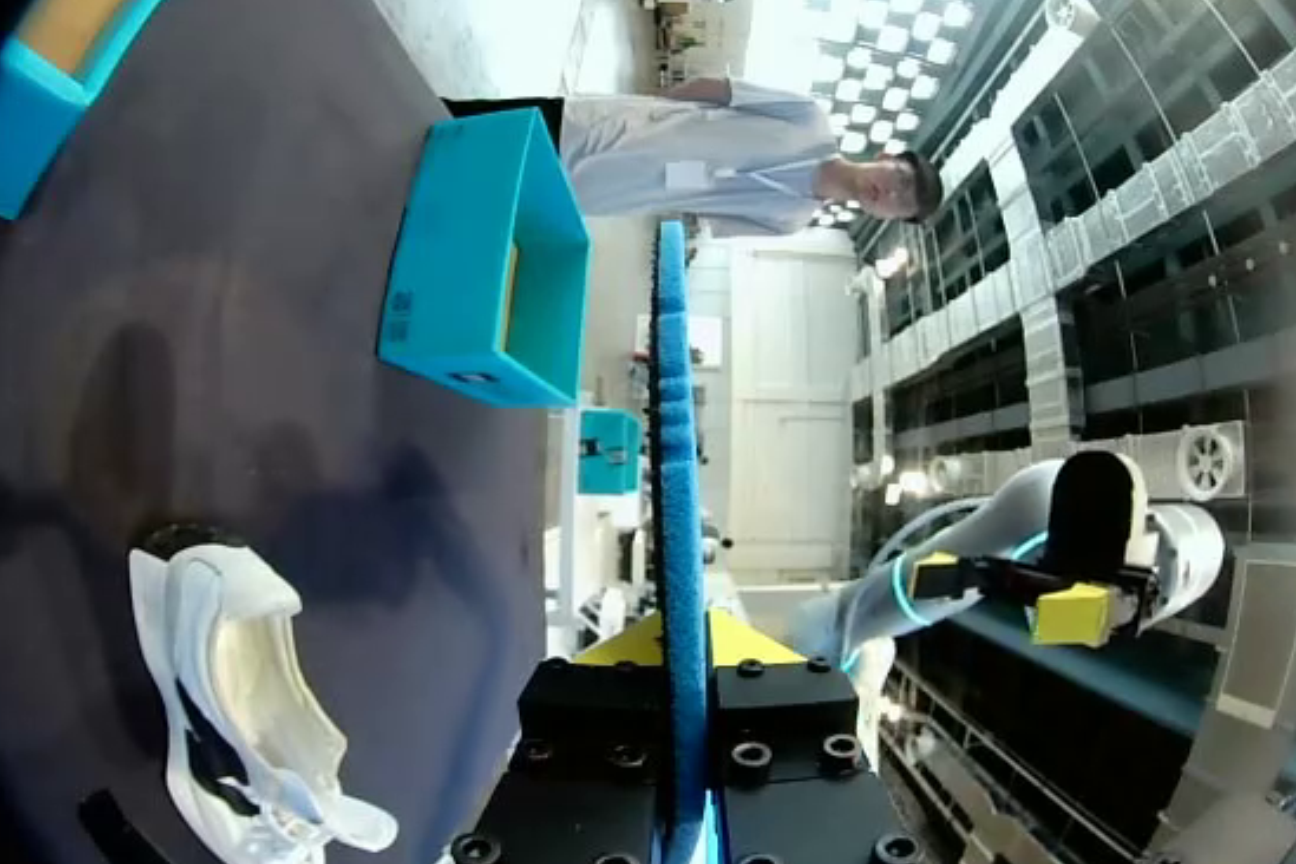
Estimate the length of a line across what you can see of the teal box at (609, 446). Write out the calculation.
True size ≈ 28.9 cm
Edges: (607, 495), (612, 410)
Apparent size = √((612 - 607)² + (495 - 410)²) = 85 px
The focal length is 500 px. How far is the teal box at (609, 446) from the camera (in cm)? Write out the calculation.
Distance from the camera = focal length × true size / apparent size = 500 × 28.9 / 85 = 170.0 cm
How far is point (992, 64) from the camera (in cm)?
403.3
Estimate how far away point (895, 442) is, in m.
7.17
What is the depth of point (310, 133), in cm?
26.9
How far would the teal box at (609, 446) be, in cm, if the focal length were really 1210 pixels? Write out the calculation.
Distance from the camera = focal length × true size / apparent size = 1210 × 28.9 / 85 = 411.4 cm
